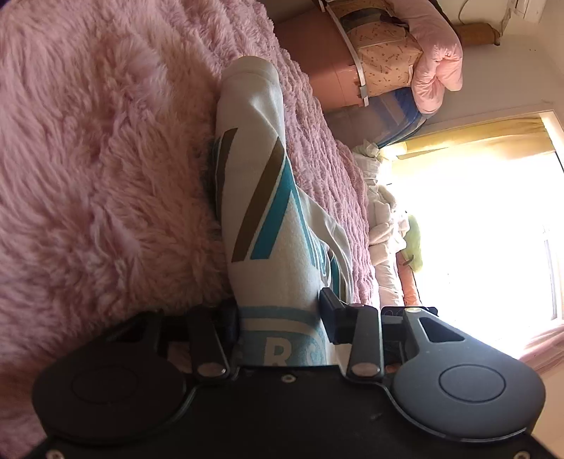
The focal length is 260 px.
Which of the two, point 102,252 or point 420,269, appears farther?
point 420,269

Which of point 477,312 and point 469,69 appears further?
point 477,312

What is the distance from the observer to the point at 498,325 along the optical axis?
153.1cm

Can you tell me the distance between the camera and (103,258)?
7.2cm

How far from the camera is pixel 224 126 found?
13.3cm

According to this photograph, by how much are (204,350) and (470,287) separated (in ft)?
6.99

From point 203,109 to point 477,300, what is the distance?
219.0 cm

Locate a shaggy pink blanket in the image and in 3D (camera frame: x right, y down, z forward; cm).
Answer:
(106, 170), at (-6.8, -2.2, 7.9)

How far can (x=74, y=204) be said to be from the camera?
0.06 metres

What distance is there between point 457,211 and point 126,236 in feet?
6.10

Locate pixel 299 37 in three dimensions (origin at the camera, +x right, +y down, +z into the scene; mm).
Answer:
(53, -984, 1085)

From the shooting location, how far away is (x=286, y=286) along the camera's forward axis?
4.37 inches

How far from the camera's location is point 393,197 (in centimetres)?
141.5

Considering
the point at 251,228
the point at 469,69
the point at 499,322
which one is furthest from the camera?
the point at 499,322

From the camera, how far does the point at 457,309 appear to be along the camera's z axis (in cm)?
166.5

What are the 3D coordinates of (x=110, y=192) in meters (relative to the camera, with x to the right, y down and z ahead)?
(-0.065, -0.014, 0.080)

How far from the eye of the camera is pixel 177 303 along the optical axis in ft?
0.33

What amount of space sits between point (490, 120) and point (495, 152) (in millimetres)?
217
